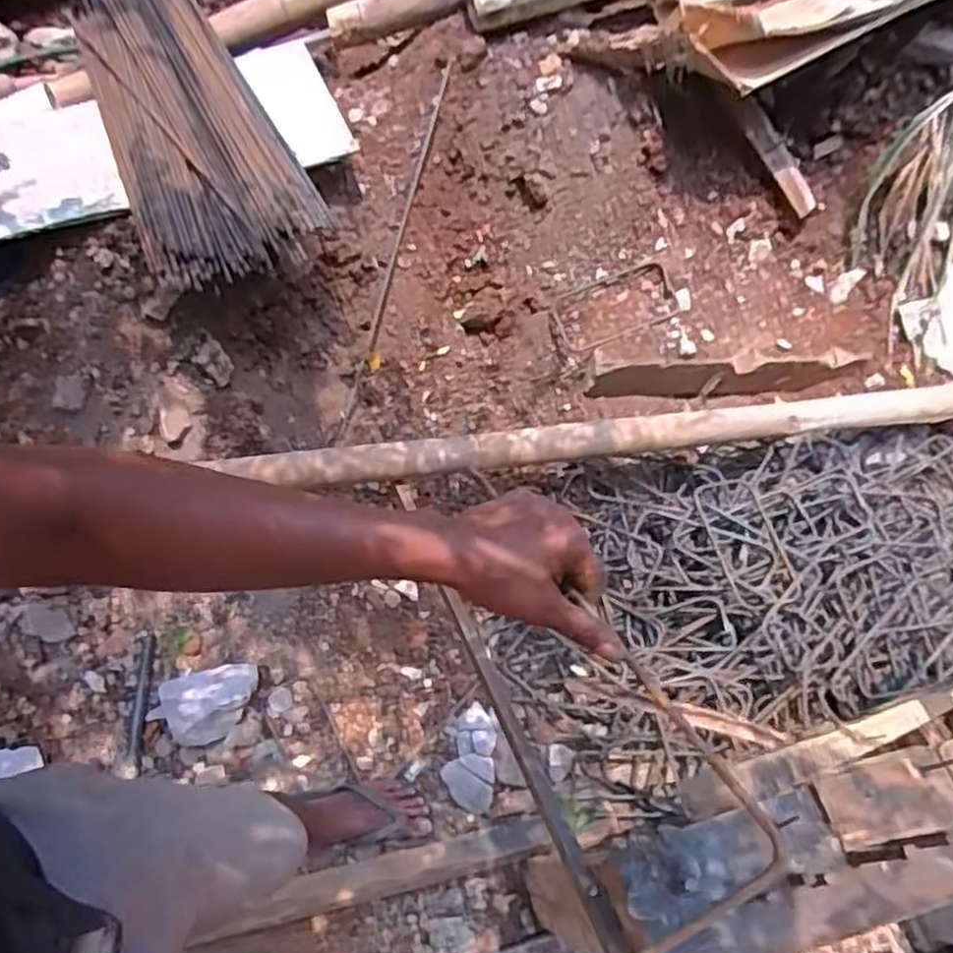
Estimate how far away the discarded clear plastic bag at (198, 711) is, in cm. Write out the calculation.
Endpoints: (157, 691), (256, 691)
Actual span ~ 18.3 cm
Span in the image = 256 - 157 = 99 px
Focal length ~ 740 px
Depth = focal length * actual span / span in the image = 740 * 18.3 / 99 = 136.8 cm
